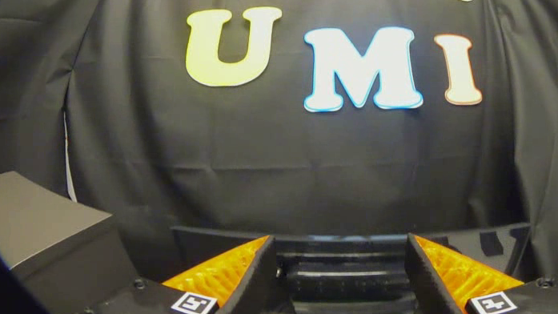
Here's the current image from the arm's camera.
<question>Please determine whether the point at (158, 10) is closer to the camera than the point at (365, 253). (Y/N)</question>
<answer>N</answer>
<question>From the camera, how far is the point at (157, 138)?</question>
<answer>about 30.2 inches</answer>
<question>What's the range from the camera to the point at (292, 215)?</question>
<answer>about 29.0 inches</answer>
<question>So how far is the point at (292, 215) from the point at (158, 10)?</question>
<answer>about 35.9 inches</answer>
